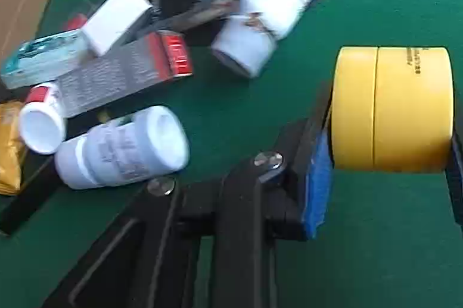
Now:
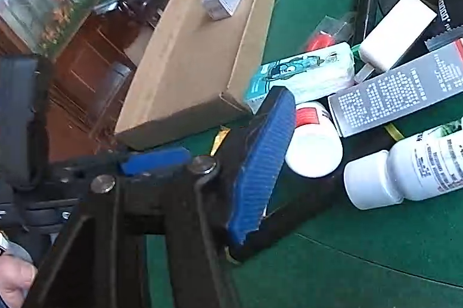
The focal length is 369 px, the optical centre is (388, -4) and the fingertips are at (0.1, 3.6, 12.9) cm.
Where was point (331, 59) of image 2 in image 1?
[70, 42]
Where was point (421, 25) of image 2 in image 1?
[134, 16]
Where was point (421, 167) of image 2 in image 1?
[103, 153]
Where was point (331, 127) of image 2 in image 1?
[56, 107]
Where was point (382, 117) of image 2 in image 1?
[93, 101]
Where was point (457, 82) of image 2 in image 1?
[149, 75]
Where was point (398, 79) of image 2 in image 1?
[104, 66]
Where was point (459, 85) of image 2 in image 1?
[150, 78]
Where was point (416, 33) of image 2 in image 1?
[129, 23]
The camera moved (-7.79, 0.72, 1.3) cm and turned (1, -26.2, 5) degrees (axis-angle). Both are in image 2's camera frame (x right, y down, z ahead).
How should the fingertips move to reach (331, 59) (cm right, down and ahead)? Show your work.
Same point in image 1: (70, 42)
Lens distortion: too large to triangulate
Depth ~ 24.9 cm
Right of the camera ~ -3.9 cm
Down from the camera ~ 4.4 cm
Offset = (right, down, depth) - fingertips = (-3.9, 4.4, 24.9) - (0.1, 3.6, 12.9) = (-4.0, 0.8, 12.0) cm
Between the fingers? no
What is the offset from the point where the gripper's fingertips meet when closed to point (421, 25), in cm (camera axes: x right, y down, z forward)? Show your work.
Same point in image 1: (134, 16)
Lens distortion: too large to triangulate
Depth ~ 22.3 cm
Right of the camera = (x - centre x) * depth / focal length = (421 - 388) * 22.3 / 369 = 2.0 cm
Down from the camera = (y - centre y) * depth / focal length = (25 - (-4)) * 22.3 / 369 = 1.8 cm
Offset = (right, down, depth) - fingertips = (2.0, 1.8, 22.3) - (0.1, 3.6, 12.9) = (1.9, -1.8, 9.4) cm
Between the fingers? no
